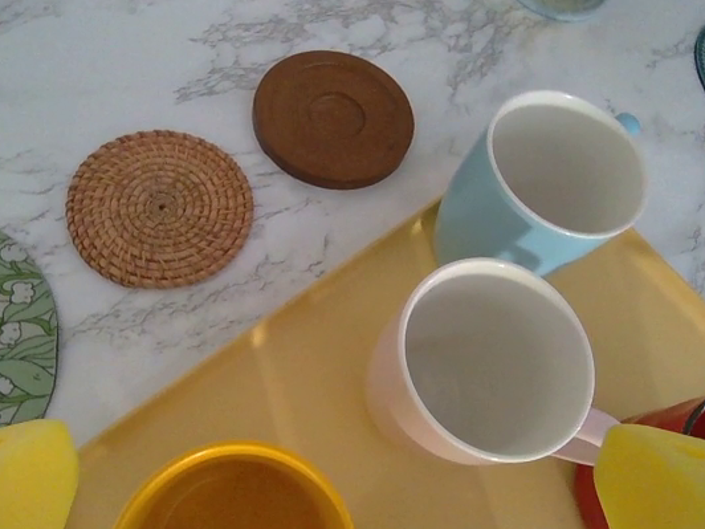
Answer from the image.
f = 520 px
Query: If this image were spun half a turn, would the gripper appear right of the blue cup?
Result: Yes.
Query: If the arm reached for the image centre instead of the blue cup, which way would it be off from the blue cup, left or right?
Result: Left.
